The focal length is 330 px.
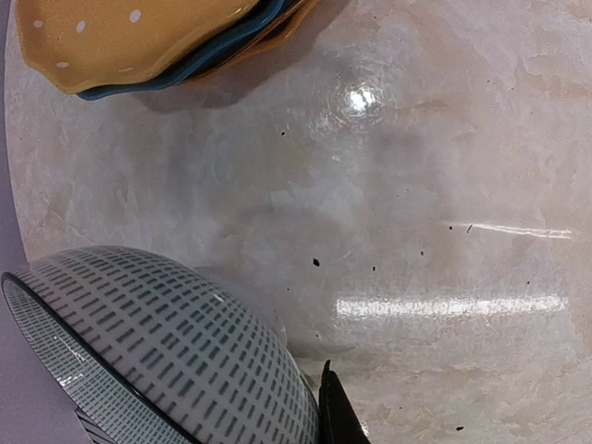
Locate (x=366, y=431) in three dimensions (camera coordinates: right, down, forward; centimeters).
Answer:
(5.6, 16.9, 22.4)

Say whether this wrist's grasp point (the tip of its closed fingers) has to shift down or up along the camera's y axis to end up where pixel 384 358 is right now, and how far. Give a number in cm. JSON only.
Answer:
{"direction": "down", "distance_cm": 4.1}

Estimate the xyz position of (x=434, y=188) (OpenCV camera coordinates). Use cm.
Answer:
(7.5, -1.9, 16.8)

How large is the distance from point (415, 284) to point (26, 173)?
36.7cm

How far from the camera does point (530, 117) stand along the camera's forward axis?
0.143m

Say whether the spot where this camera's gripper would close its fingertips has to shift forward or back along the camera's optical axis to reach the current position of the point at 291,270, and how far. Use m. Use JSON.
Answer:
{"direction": "forward", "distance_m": 0.108}

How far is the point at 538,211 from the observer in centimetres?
15.4

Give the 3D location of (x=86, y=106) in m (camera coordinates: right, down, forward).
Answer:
(-0.168, -0.092, 0.212)

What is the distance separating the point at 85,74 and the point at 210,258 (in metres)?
0.140

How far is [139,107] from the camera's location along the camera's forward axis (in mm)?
200

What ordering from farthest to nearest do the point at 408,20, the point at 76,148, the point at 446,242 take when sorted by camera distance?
the point at 76,148
the point at 446,242
the point at 408,20

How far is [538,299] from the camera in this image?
6.53 inches

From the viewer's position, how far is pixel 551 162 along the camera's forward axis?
0.145 metres

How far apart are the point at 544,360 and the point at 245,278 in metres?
0.225

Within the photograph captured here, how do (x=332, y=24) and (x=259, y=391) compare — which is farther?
(x=332, y=24)

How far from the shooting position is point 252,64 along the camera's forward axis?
0.573 ft

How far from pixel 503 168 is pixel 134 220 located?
24.8 centimetres

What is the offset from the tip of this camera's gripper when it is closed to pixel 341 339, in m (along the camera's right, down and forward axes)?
(0.028, 0.026, 0.113)

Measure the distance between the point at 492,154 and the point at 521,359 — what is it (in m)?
0.144

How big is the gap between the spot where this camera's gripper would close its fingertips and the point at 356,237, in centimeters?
10.7

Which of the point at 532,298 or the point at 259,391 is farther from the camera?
the point at 532,298

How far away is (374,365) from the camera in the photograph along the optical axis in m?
0.207

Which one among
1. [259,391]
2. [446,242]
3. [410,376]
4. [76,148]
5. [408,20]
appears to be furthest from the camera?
[76,148]

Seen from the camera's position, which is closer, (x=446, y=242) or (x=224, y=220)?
(x=446, y=242)

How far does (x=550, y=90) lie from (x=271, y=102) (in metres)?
0.164

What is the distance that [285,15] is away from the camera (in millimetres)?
129

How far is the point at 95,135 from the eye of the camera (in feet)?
0.709
